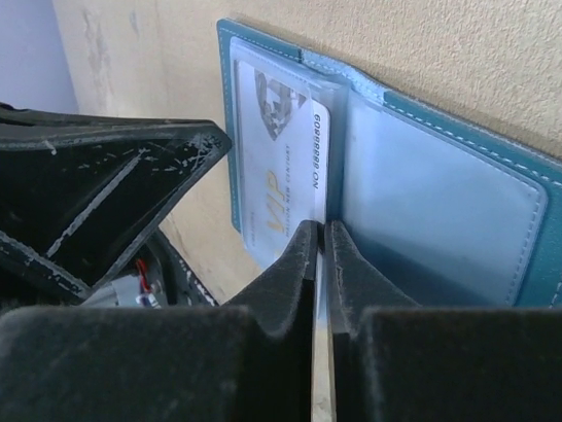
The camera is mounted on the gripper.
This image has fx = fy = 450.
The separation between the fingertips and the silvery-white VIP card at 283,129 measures 3.6 centimetres.
